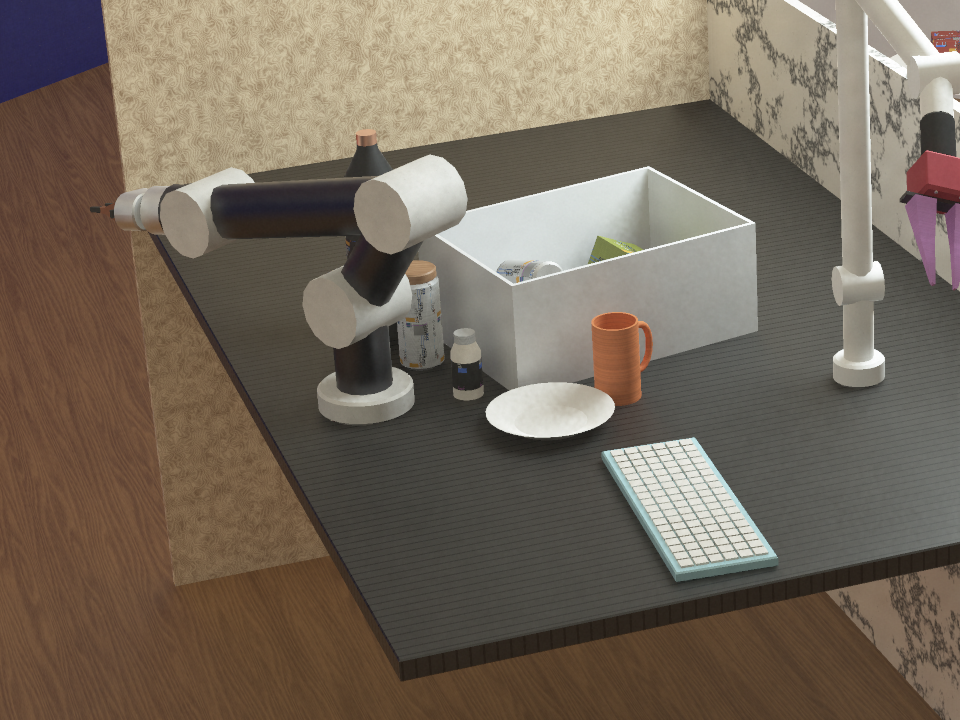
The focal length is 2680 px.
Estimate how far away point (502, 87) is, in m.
4.791
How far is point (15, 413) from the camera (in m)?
5.727
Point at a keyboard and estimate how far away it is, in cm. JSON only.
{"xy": [688, 510], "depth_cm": 339.3}
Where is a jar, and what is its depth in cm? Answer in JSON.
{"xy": [422, 320], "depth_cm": 384.6}
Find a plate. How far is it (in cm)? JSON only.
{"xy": [550, 410], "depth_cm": 372.3}
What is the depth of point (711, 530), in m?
3.340
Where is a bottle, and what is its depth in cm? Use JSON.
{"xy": [466, 366], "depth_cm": 376.0}
